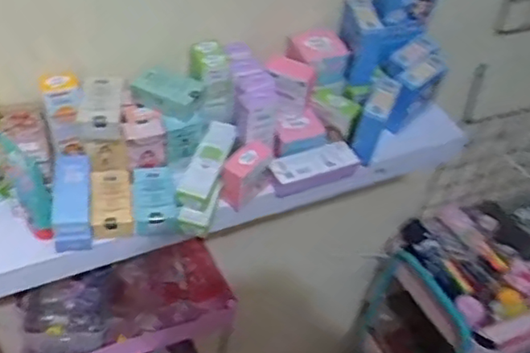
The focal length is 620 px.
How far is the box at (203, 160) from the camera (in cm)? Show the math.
Endpoints: (225, 122), (187, 206)
True size ≈ 11.3 cm
Apparent size = √((225 - 187)² + (206 - 122)²) = 92 px
Depth = focal length × true size / apparent size = 620 × 11.3 / 92 = 76.2 cm
